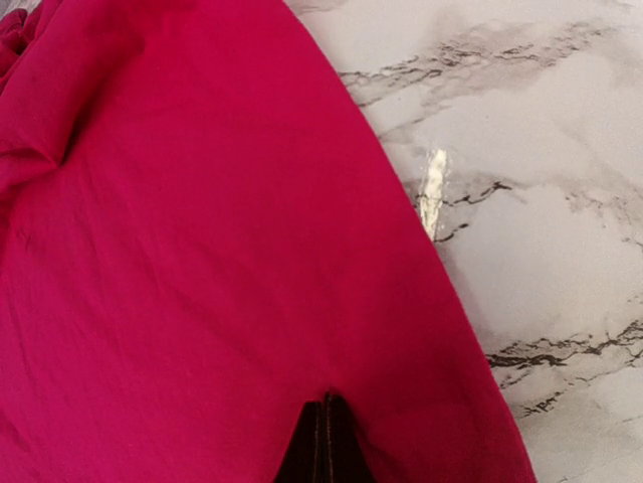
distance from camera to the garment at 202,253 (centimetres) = 11
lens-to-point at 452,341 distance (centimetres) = 9
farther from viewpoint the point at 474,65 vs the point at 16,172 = point at 16,172
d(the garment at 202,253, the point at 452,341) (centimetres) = 8
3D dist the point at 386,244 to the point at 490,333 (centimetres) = 4
